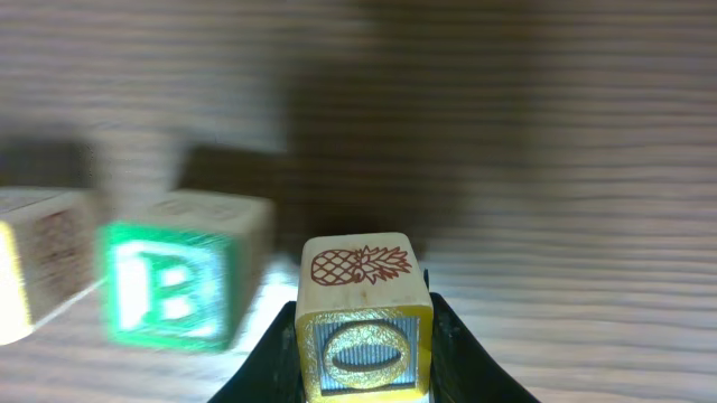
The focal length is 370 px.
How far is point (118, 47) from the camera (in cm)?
9.7
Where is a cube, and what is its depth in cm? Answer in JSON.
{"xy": [364, 307], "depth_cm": 7.9}
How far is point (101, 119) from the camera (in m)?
0.10
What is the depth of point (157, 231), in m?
0.08
